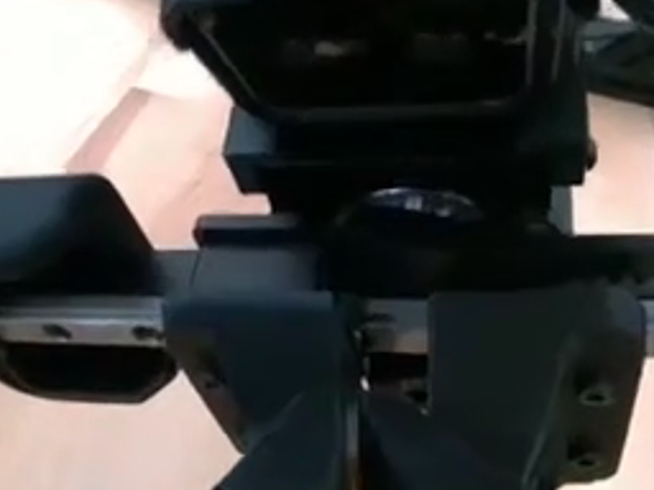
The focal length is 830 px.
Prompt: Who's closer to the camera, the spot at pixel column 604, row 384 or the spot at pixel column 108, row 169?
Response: spot at pixel column 604, row 384

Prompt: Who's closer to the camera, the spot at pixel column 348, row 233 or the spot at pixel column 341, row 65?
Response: spot at pixel column 341, row 65

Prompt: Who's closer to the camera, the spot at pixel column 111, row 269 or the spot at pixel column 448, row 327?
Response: spot at pixel column 448, row 327

